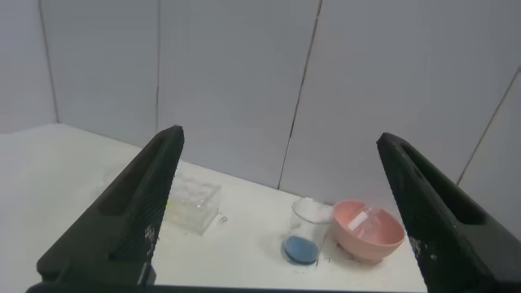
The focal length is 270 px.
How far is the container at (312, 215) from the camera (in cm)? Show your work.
Actual size: about 12.1 cm
Edges: (299, 263), (314, 201)
Size in pixels = sqrt((314 - 299)^2 + (263 - 201)^2) = 64 px
Depth = focal length * actual size / size in pixels = 270 * 12.1 / 64 = 51.0 cm
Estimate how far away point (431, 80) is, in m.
0.546
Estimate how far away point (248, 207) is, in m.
0.646
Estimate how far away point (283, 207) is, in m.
0.671
